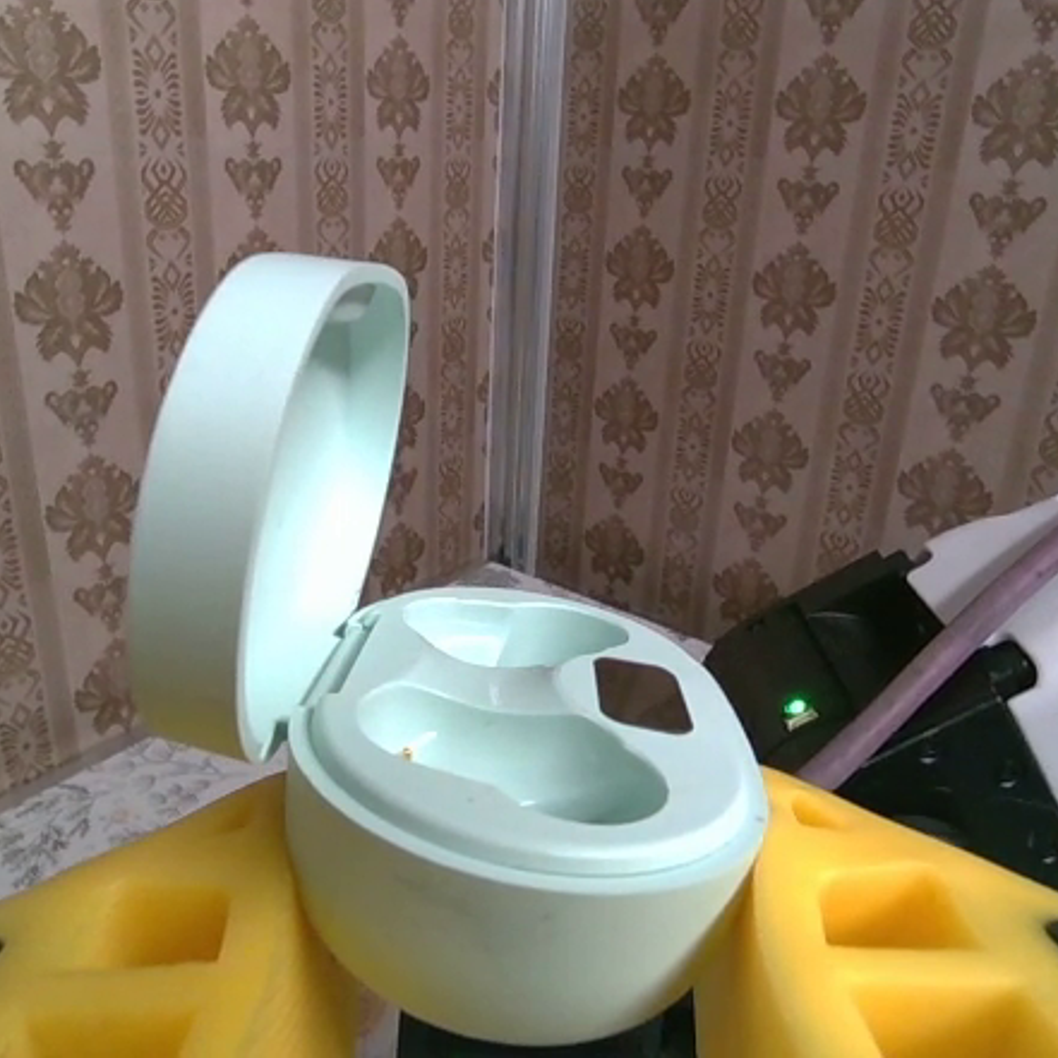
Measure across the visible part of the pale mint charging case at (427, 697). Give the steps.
Physical size ≈ 5.6 cm
Endpoints: (175, 373), (665, 1003)
Apparent size = √((665 - 175)² + (1003 - 373)²) = 798 px
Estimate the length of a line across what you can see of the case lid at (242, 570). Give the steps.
Physical size ≈ 3.8 cm
Endpoints: (199, 745), (321, 257)
Apparent size = √((321 - 199)² + (745 - 257)²) = 503 px
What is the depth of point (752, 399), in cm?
78.2
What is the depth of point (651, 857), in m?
0.06
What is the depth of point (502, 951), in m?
0.06
